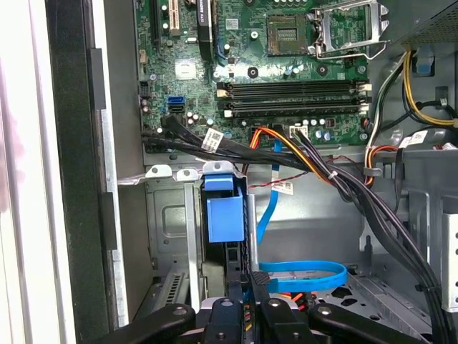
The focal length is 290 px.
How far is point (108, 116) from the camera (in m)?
0.152
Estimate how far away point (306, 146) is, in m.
0.264
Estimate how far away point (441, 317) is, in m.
0.194
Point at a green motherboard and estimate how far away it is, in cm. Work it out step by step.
Position in the image: (262, 39)
Opposite edges: (139, 72), (366, 72)
Apparent span = 366 − 139 = 227 px
Actual span ≈ 24.3 cm
Distance = focal length × actual span ÷ apparent span = 290 × 24.3 ÷ 227 = 31.0 cm
